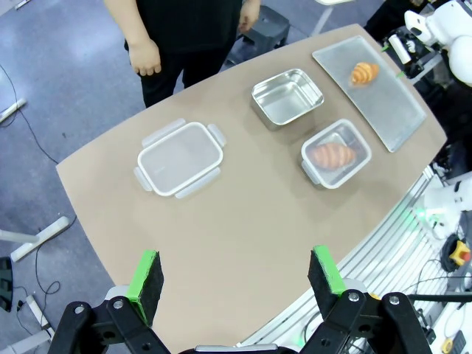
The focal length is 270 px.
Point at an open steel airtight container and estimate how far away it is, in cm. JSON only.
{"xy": [287, 96], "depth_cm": 72.4}
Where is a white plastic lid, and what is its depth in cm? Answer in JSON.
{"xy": [179, 157], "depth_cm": 62.2}
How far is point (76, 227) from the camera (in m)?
1.347
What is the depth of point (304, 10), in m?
2.132
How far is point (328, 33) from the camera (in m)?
0.842
